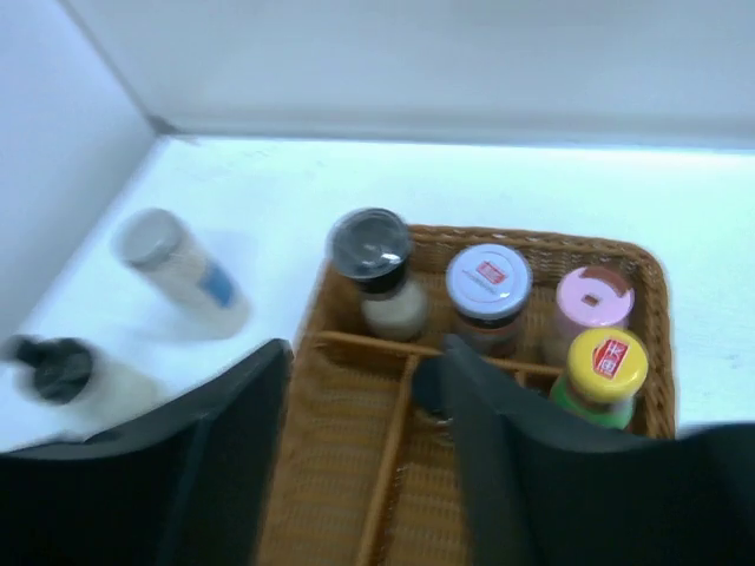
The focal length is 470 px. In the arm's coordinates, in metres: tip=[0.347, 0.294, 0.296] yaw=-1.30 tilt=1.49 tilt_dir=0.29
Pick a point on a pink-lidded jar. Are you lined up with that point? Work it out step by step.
Pink-lidded jar: at (593, 295)
Where the gripper would land if lowered vertically: (451, 504)
Gap right in the picture ≈ 0.118 m
Gap up in the picture ≈ 0.105 m
Picture right, in the arm's axes = (cos(yaw), sin(yaw)) = (cos(-1.30), sin(-1.30)) = (0.267, -0.964)
Picture up, in the arm's axes = (-sin(yaw), cos(yaw)) = (0.964, 0.267)
Move = gap right · picture right + gap up · picture up = 0.118 · (0.267, -0.964) + 0.105 · (0.964, 0.267) = (0.133, -0.086) m
Goal = tip + move = (0.347, 0.294) + (0.133, -0.086) = (0.480, 0.208) m
Length of the move = √(0.133² + (-0.086)²) = 0.158 m
Lined up (within 0.02 m)? 0.158 ≥ 0.02, so no
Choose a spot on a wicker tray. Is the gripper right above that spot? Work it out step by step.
Wicker tray: at (394, 494)
Where the gripper would land if lowered vertically: (451, 504)
Gap right in the picture ≈ -0.041 m
Gap up in the picture ≈ 0.006 m
Picture right, in the arm's axes = (cos(yaw), sin(yaw)) = (cos(-1.30), sin(-1.30)) = (0.267, -0.964)
Picture up, in the arm's axes = (-sin(yaw), cos(yaw)) = (0.964, 0.267)
Move = gap right · picture right + gap up · picture up = -0.041 · (0.267, -0.964) + 0.006 · (0.964, 0.267) = (-0.005, 0.041) m
Goal = tip + move = (0.347, 0.294) + (-0.005, 0.041) = (0.342, 0.335) m
Length of the move = √((-0.005)² + 0.041²) = 0.041 m
Lined up (within 0.02 m)? 0.041 ≥ 0.02, so no
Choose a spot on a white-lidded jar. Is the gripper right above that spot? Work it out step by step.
White-lidded jar: at (156, 244)
Where the gripper would land if lowered vertically: (451, 504)
Gap right in the picture ≈ -0.215 m
Gap up in the picture ≈ 0.185 m
Picture right, in the arm's axes = (cos(yaw), sin(yaw)) = (cos(-1.30), sin(-1.30)) = (0.267, -0.964)
Picture up, in the arm's axes = (-sin(yaw), cos(yaw)) = (0.964, 0.267)
Move = gap right · picture right + gap up · picture up = -0.215 · (0.267, -0.964) + 0.185 · (0.964, 0.267) = (0.121, 0.257) m
Goal = tip + move = (0.347, 0.294) + (0.121, 0.257) = (0.468, 0.551) m
Length of the move = √(0.121² + 0.257²) = 0.284 m
Lined up (within 0.02 m)? 0.284 ≥ 0.02, so no
